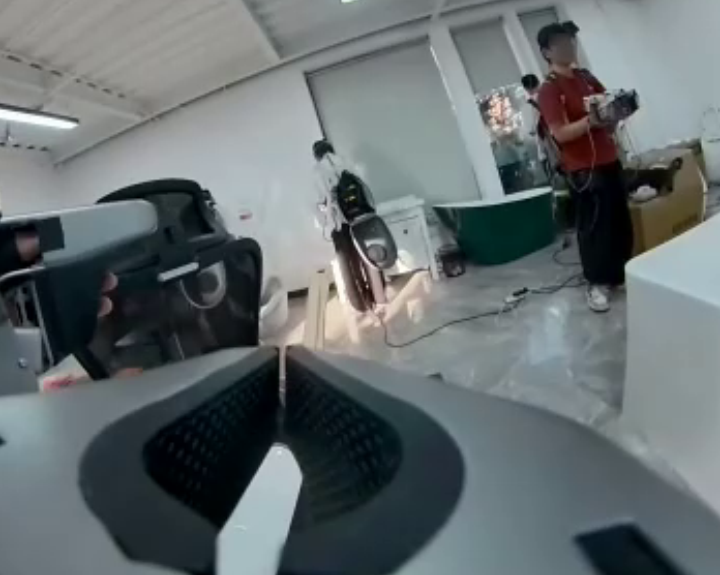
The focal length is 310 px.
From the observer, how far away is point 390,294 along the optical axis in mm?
3024

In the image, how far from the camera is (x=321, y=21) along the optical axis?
97.16 inches

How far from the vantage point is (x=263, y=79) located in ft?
9.558

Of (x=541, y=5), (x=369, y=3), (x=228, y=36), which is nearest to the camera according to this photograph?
(x=228, y=36)

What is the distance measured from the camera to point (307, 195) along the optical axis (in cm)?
333.5

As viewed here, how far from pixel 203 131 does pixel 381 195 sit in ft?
7.480

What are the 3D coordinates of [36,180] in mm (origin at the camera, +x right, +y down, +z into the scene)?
(-4509, -1211, 2752)

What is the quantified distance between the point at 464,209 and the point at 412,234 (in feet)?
1.731

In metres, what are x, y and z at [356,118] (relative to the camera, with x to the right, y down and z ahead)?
(0.025, -1.885, 3.214)

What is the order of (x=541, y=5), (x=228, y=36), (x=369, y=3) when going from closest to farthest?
1. (x=228, y=36)
2. (x=369, y=3)
3. (x=541, y=5)

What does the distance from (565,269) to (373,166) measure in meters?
2.165

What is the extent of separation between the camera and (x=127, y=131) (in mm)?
2985

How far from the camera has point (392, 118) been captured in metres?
3.225

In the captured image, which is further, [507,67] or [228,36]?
[507,67]

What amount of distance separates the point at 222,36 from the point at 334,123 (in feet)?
5.135

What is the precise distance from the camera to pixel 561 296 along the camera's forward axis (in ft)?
6.852

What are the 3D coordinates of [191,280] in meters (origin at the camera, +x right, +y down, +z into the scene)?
(-0.366, -0.002, 0.629)

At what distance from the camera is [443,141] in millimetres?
3320

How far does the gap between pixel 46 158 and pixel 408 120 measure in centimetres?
518.7

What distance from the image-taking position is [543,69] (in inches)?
119.33

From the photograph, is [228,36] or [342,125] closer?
[228,36]

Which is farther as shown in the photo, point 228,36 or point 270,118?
point 270,118

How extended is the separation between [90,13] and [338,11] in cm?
235.1
